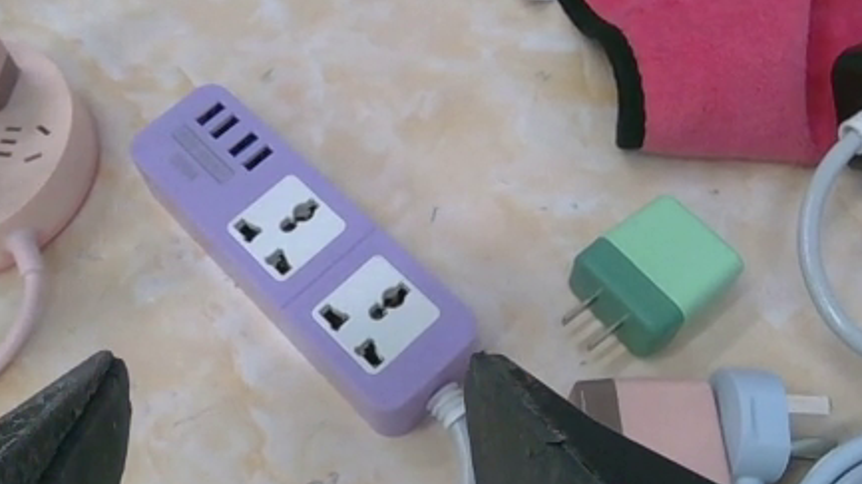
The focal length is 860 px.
Of two statements, 'the plug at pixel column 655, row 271 is left of the centre' and 'the plug is right of the centre', which is false, the first or the second?
A. the second B. the first
B
If a flashlight at the round socket were aimed straight at the plug, which way across the photo would its beam point, right or left?
A. right B. left
A
If a vertical line through the gripper splits the frame and I delete the piece lacking the round socket, is it the left or right piece that gets deleted?
A. right B. left
A
For a loop over y counting down from height-1 in top-left-origin pixel coordinates, which is reached first, the plug or the round socket?
A. the plug B. the round socket
A
